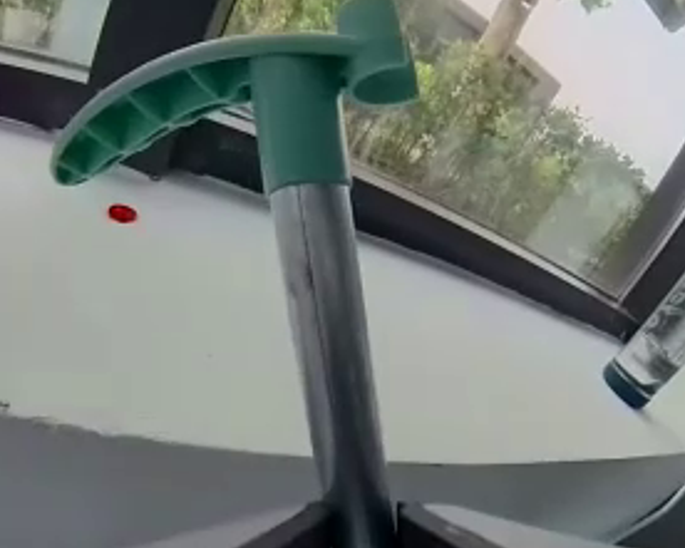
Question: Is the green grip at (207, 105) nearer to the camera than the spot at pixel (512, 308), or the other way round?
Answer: green grip at (207, 105)

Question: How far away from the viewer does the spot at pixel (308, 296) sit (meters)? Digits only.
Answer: 0.090

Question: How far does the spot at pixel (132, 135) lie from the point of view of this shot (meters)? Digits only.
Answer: 0.108

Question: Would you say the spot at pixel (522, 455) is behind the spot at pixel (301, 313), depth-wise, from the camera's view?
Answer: Yes.

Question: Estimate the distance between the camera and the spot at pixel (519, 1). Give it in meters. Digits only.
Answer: 0.415

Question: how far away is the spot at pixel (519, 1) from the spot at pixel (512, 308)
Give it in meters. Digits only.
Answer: 0.403

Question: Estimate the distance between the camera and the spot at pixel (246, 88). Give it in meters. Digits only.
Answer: 0.099

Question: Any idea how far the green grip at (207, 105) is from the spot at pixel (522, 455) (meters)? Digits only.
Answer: 0.236

